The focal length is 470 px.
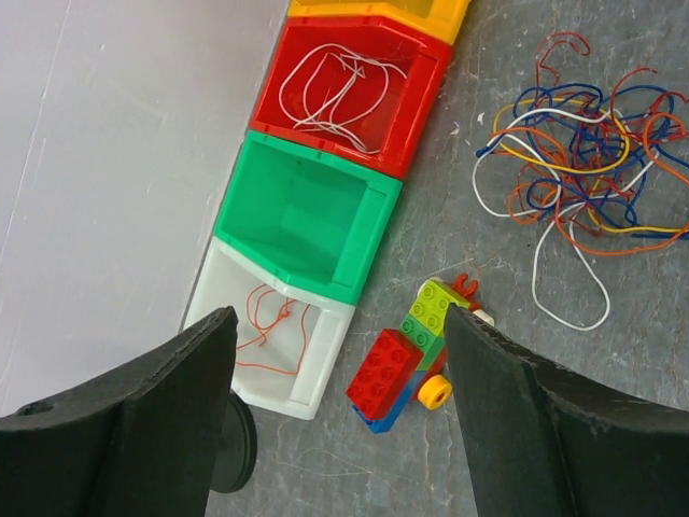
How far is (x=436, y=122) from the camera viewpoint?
1.405ft

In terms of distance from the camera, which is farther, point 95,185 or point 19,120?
point 95,185

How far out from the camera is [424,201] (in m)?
0.426

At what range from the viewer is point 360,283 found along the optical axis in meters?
0.422

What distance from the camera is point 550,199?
1.135 ft

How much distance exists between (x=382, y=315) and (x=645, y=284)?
21.6cm

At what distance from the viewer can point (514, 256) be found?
36.1 cm

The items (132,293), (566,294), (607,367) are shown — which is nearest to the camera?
(607,367)

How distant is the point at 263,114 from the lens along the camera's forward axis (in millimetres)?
486

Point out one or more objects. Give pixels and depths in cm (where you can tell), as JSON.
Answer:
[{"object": "toy brick car", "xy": [405, 361], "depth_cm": 33.7}, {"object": "orange cable", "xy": [285, 313]}]

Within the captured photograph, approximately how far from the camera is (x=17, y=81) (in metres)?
0.471

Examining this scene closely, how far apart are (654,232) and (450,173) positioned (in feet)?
0.542

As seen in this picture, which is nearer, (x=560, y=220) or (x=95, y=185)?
(x=560, y=220)

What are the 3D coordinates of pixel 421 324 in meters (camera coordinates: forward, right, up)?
(0.354, 0.059, -0.050)

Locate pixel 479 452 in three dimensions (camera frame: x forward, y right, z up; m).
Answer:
(0.113, 0.033, -0.048)

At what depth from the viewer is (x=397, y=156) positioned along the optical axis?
406mm

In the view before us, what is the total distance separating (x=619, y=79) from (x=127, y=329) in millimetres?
633

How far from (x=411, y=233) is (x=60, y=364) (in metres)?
0.492
